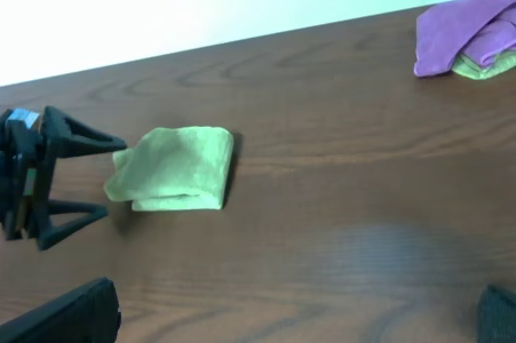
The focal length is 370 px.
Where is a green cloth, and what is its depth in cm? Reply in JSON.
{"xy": [168, 177], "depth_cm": 47.4}
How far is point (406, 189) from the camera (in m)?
0.43
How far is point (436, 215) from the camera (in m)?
0.40
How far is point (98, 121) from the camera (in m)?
0.67
